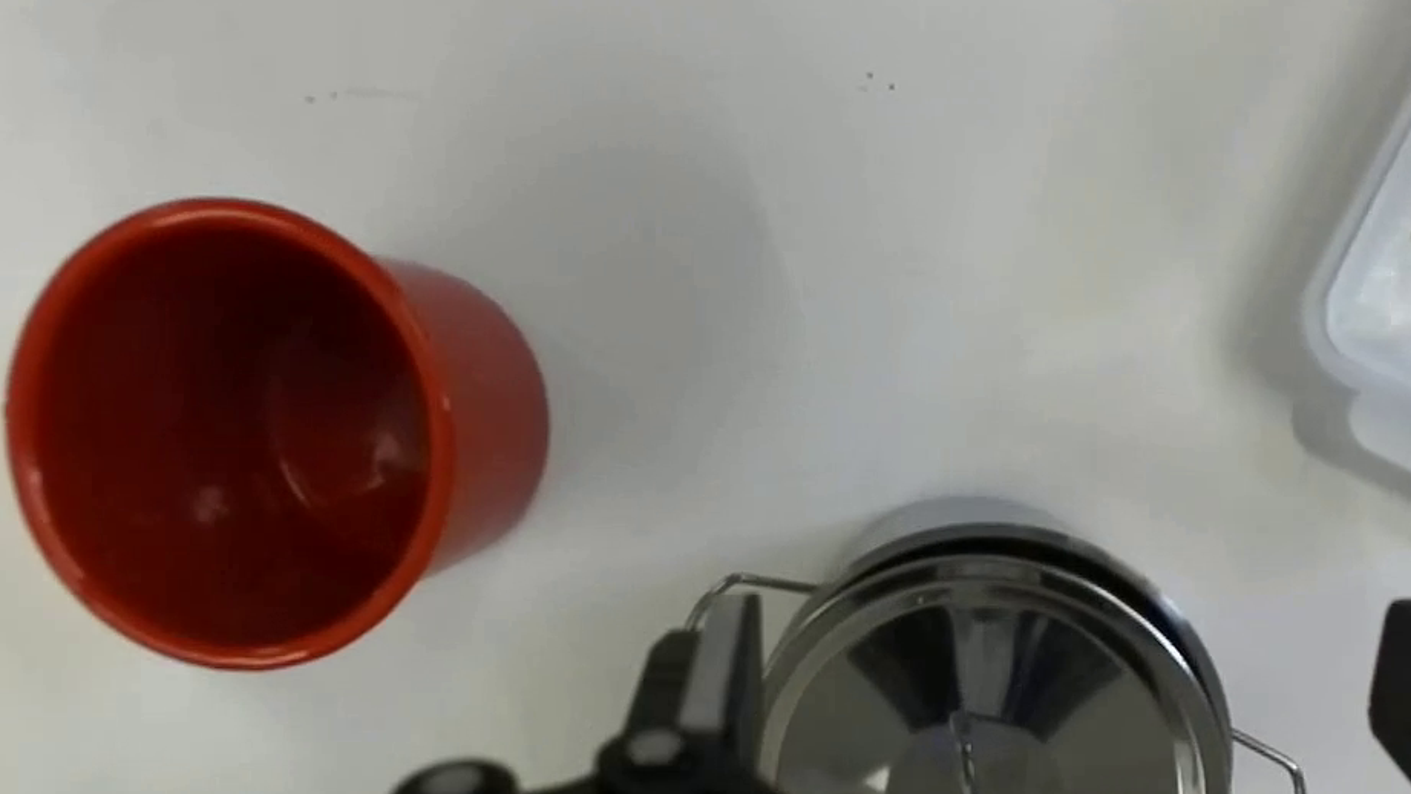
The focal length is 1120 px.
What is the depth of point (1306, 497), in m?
0.286
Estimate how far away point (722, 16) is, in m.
0.291
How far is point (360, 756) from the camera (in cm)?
31.8
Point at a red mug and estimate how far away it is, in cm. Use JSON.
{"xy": [233, 431], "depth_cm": 29.0}
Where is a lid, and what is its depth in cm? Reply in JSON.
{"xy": [1065, 695], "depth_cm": 21.6}
